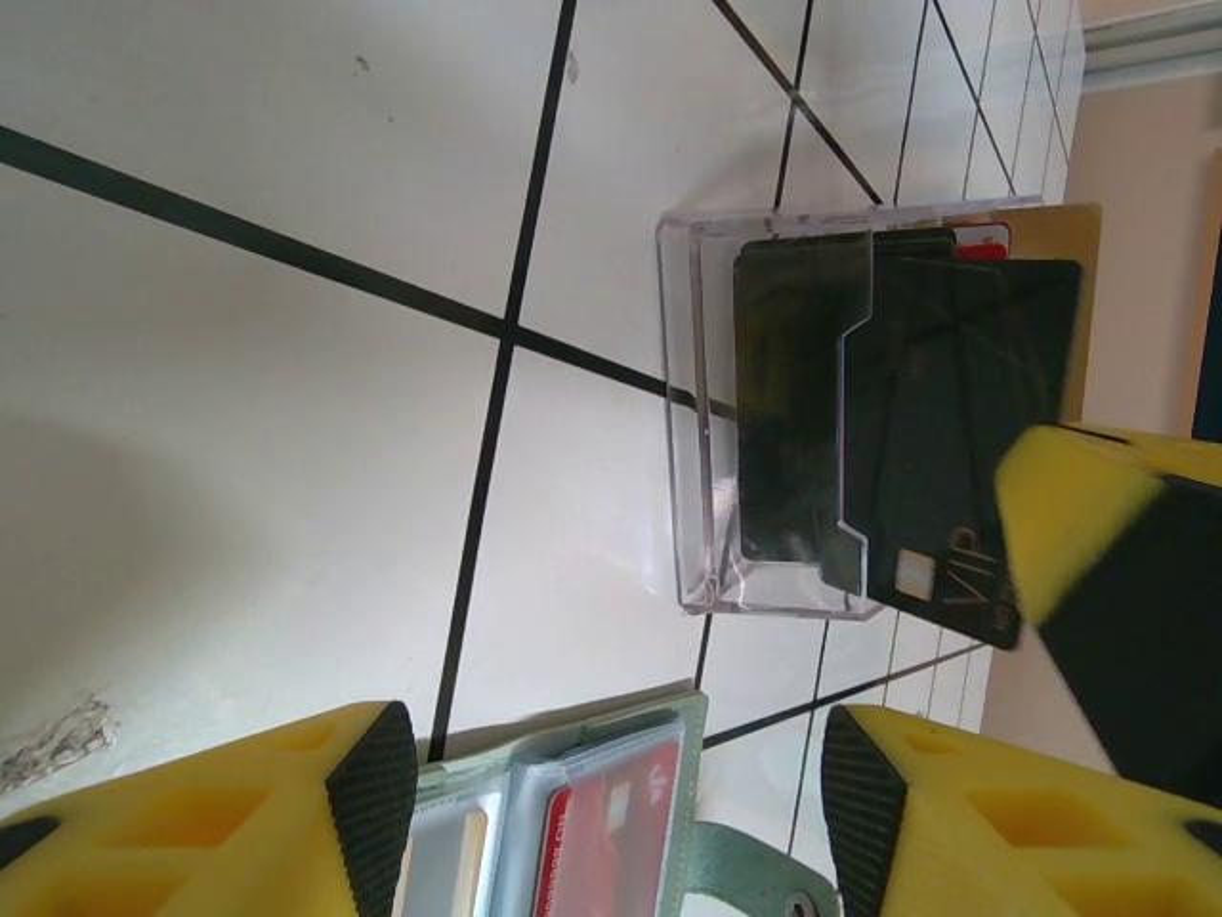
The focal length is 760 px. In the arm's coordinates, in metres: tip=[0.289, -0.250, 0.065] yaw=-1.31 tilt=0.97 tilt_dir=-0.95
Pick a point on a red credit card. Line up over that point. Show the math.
Red credit card: pixel (608, 820)
Spot straight below the gripper: (348, 633)
Gap right in the picture ~ 0.057 m
Gap up in the picture ~ -0.062 m
Picture right, in the arm's axes = (cos(yaw), sin(yaw)) = (cos(-1.31), sin(-1.31)) = (0.258, -0.966)
Picture up, in the arm's axes = (-sin(yaw), cos(yaw)) = (0.966, 0.258)
Move = gap right * picture right + gap up * picture up = 0.057 * (0.258, -0.966) + (-0.062) * (0.966, 0.258) = (-0.045, -0.071) m
New position = tip + move = (0.289, -0.250) + (-0.045, -0.071) = (0.244, -0.321) m
Length of the move = sqrt((-0.045)**2 + (-0.071)**2) = 0.084 m
Lined up already (within 0.02 m)? 0.084 >= 0.02, so no
